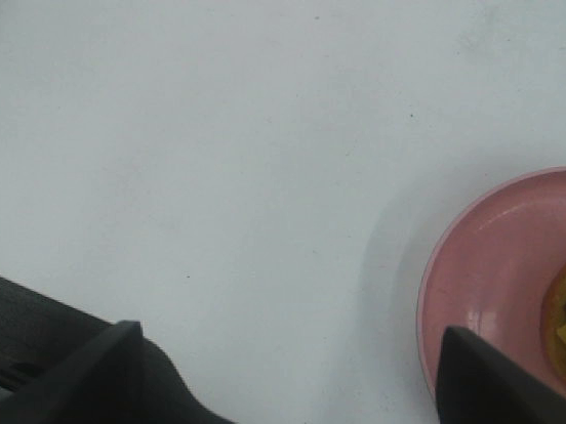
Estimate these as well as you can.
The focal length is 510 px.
Prompt: To grab the pink plate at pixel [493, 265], do I steer left or right?
Response: right

Prompt: How much reach is still needed along the approach axis to get level with the pink plate? Use cm. Digits only.
Response: 18

